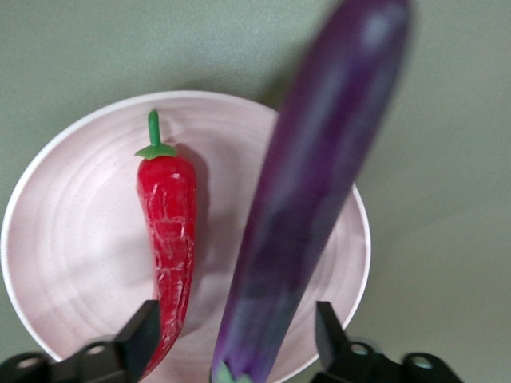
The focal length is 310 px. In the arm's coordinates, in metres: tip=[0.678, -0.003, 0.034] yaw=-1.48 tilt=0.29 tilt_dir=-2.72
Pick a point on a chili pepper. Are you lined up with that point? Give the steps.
Chili pepper: at (165, 175)
Where the gripper would land: (238, 311)
Gap right in the image ≈ -0.032 m
Gap up in the image ≈ 0.072 m
Image right, in the arm's axes = (cos(yaw), sin(yaw)) = (cos(-1.48), sin(-1.48)) = (0.091, -0.996)
Image up, in the arm's axes = (-sin(yaw), cos(yaw)) = (0.996, 0.091)
Move = gap right × image right + gap up × image up = -0.032 × (0.091, -0.996) + 0.072 × (0.996, 0.091) = (0.069, 0.038) m
New position = tip + move = (0.678, -0.003) + (0.069, 0.038) = (0.747, 0.035) m
Length of the move = √(0.069² + 0.038²) = 0.079 m
Lined up (within 0.02 m)? 0.079 ≥ 0.02, so no
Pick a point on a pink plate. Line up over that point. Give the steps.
Pink plate: at (77, 270)
Where the gripper would land: (238, 311)
Gap right in the image ≈ -0.092 m
Gap up in the image ≈ 0.012 m
Image right, in the arm's axes = (cos(yaw), sin(yaw)) = (cos(-1.48), sin(-1.48)) = (0.091, -0.996)
Image up, in the arm's axes = (-sin(yaw), cos(yaw)) = (0.996, 0.091)
Move = gap right × image right + gap up × image up = -0.092 × (0.091, -0.996) + 0.012 × (0.996, 0.091) = (0.004, 0.093) m
New position = tip + move = (0.678, -0.003) + (0.004, 0.093) = (0.682, 0.090) m
Length of the move = √(0.004² + 0.093²) = 0.093 m
Lined up before moving (within 0.02 m)? 0.093 ≥ 0.02, so no
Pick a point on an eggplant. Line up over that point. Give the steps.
Eggplant: at (336, 101)
Where the gripper would land: (238, 311)
Gap right in the image ≈ 0.050 m
Gap up in the image ≈ 0.105 m
Image right, in the arm's axes = (cos(yaw), sin(yaw)) = (cos(-1.48), sin(-1.48)) = (0.091, -0.996)
Image up, in the arm's axes = (-sin(yaw), cos(yaw)) = (0.996, 0.091)
Move = gap right × image right + gap up × image up = 0.050 × (0.091, -0.996) + 0.105 × (0.996, 0.091) = (0.109, -0.040) m
New position = tip + move = (0.678, -0.003) + (0.109, -0.040) = (0.787, -0.043) m
Length of the move = √(0.109² + (-0.040)²) = 0.116 m
Lined up before moving (within 0.02 m)? 0.116 ≥ 0.02, so no
